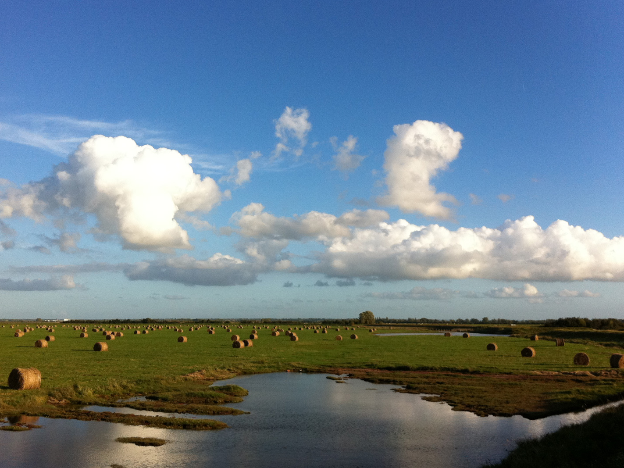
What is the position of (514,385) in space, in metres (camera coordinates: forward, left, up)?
(33.05, -14.03, -10.54)

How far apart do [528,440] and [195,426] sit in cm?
1397

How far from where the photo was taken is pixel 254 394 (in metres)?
29.8

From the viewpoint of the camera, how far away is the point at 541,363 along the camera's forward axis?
45.2 metres

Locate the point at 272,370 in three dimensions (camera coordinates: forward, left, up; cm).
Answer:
(4133, 349, -1194)

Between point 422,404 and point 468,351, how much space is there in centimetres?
3313

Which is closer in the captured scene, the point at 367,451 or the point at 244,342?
the point at 367,451

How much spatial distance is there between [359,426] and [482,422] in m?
6.10

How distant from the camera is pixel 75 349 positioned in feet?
171

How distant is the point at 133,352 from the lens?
50.0 m

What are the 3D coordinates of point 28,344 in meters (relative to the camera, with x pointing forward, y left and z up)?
(58.61, 35.21, -13.85)

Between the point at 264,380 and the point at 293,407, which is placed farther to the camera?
the point at 264,380

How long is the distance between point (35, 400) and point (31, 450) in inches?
315

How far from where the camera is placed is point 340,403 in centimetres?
2732

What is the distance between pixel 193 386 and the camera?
3080 centimetres

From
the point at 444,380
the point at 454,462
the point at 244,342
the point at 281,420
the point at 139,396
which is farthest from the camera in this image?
the point at 244,342

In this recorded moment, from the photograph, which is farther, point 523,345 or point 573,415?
point 523,345

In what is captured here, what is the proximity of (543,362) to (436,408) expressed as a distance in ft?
84.7

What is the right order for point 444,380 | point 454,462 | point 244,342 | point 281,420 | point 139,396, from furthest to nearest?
point 244,342, point 444,380, point 139,396, point 281,420, point 454,462

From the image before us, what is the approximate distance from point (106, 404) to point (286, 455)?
41.8ft

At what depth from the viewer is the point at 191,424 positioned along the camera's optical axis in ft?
70.0

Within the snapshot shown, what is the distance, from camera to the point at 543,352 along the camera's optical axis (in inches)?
2257

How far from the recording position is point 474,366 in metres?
41.6
